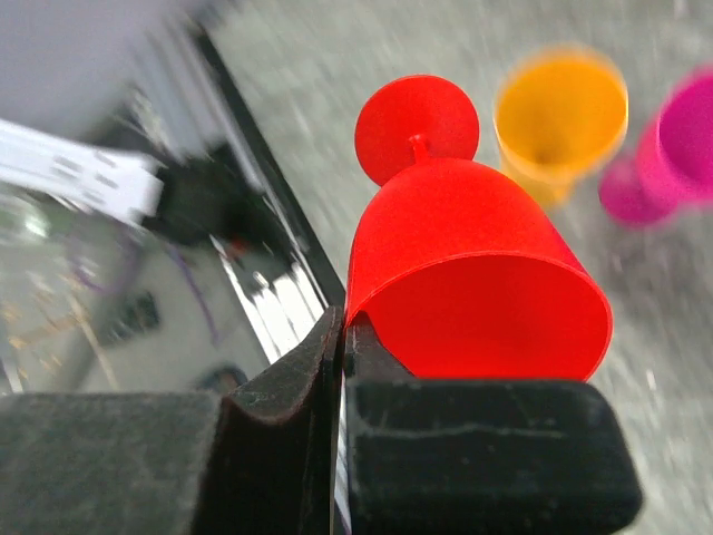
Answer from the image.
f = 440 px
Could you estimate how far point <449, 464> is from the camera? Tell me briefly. Point <449, 464> sits 3.1 cm from the camera.
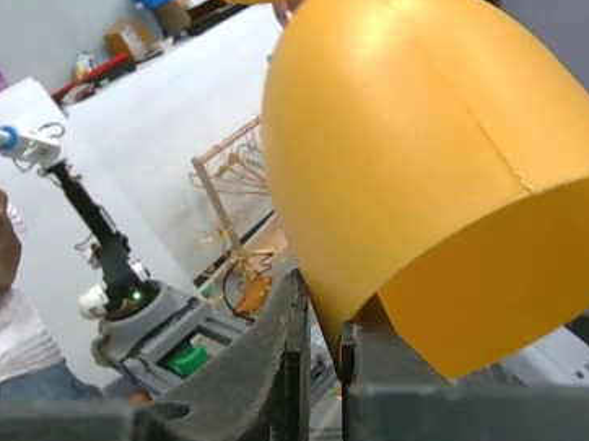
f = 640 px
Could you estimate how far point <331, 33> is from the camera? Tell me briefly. Point <331, 33> sits 13.9 cm from the camera.
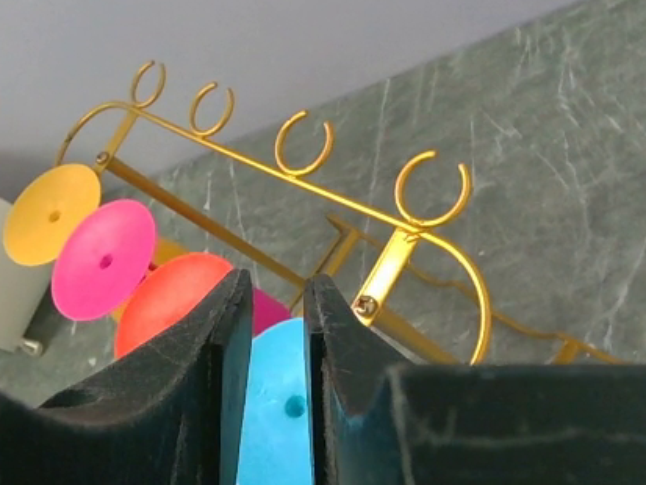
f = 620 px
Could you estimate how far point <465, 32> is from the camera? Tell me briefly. Point <465, 32> sits 71.6 cm from the camera.
